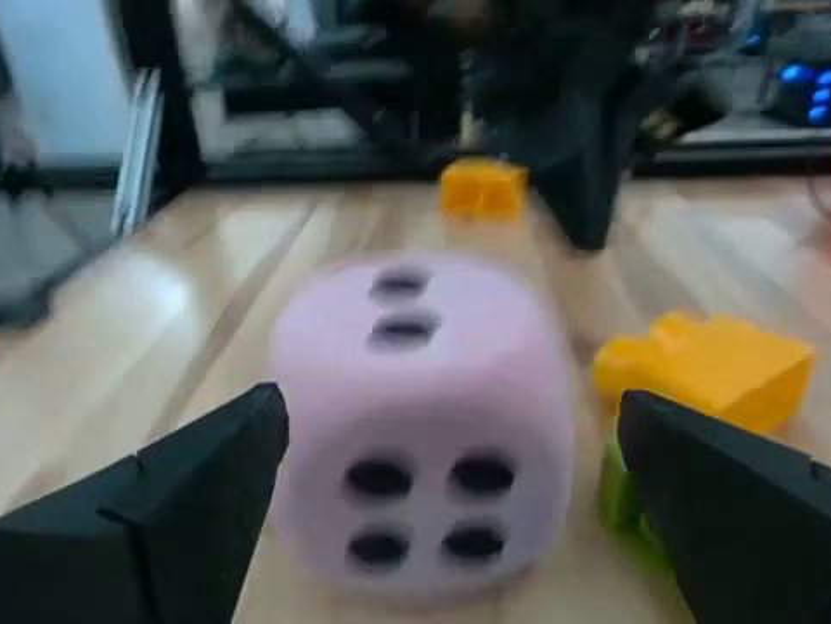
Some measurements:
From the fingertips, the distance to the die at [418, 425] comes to 2.2 cm.
